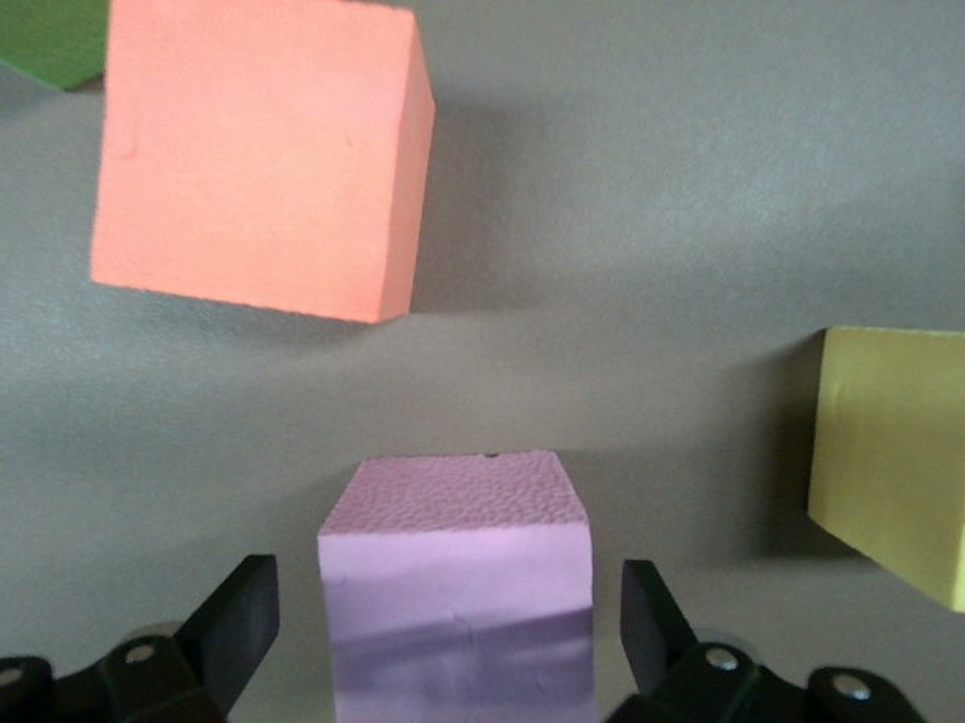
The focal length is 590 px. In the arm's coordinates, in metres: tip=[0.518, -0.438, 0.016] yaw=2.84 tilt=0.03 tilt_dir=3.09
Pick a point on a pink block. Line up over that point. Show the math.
Pink block: at (457, 582)
Spot straight below the gripper: (450, 588)
Gap right in the image ≈ 0.004 m
Gap up in the image ≈ 0.018 m
Image right, in the arm's axes = (cos(yaw), sin(yaw)) = (cos(2.84), sin(2.84)) = (-0.955, 0.297)
Image up, in the arm's axes = (-sin(yaw), cos(yaw)) = (-0.297, -0.955)
Move = gap right × image right + gap up × image up = 0.004 × (-0.955, 0.297) + 0.018 × (-0.297, -0.955) = (-0.009, -0.016) m
Goal = tip + move = (0.518, -0.438) + (-0.009, -0.016) = (0.509, -0.454) m
Distance to move = √((-0.009)² + (-0.016)²) = 0.018 m
Lined up already (within 0.02 m)? 0.018 < 0.02, so yes
